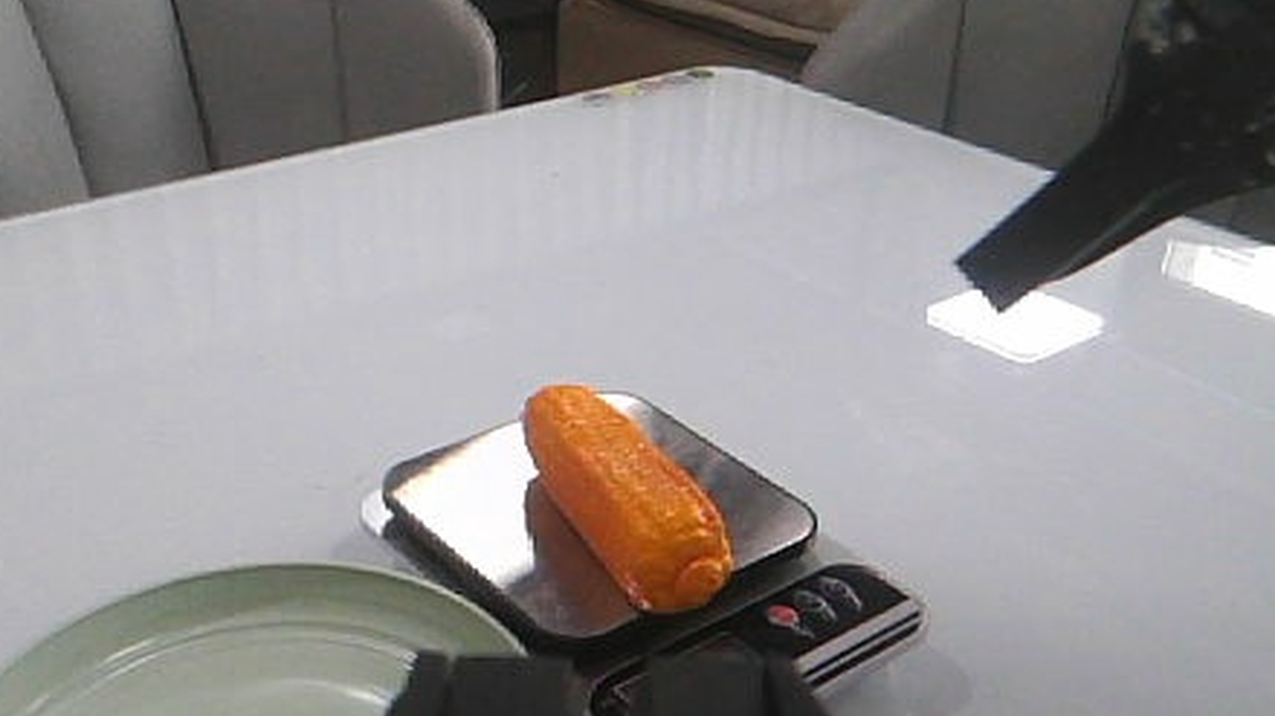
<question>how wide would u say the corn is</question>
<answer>That'd be about 45 millimetres.</answer>
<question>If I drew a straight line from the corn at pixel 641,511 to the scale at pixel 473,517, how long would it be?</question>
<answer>About 89 millimetres.</answer>
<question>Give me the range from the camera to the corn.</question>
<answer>Estimated at 505 millimetres.</answer>
